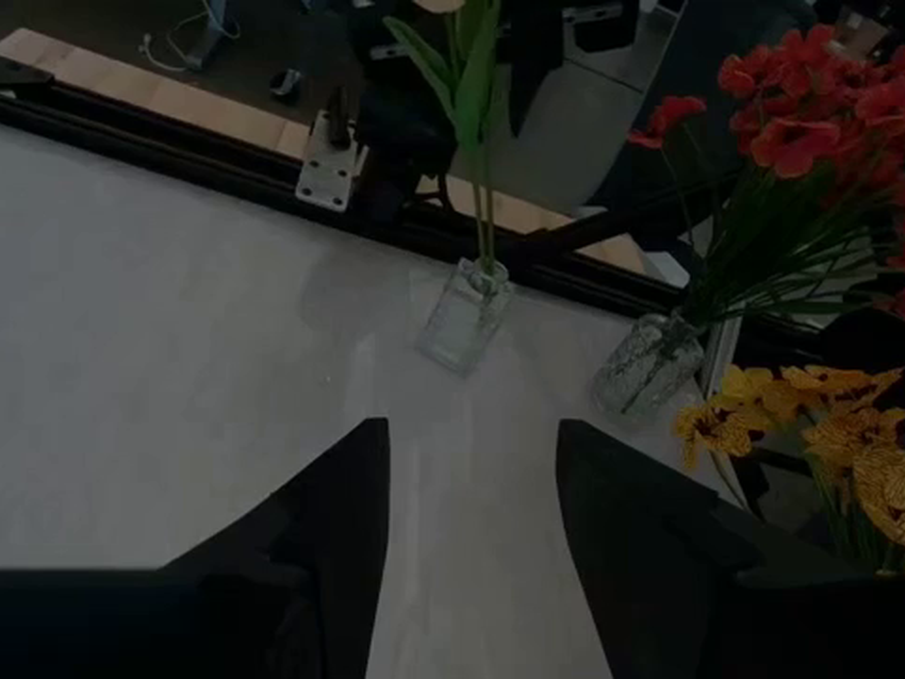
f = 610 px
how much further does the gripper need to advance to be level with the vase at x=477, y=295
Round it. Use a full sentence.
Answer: The vase at x=477, y=295 lies ahead of the gripper tips, along the gripper axis, by 0.37 meters.
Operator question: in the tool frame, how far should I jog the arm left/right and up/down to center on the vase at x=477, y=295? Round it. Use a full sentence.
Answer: To line the gripper up with the vase at x=477, y=295 in its own frame, it should move 0.03 meters right and 0.07 meters down.
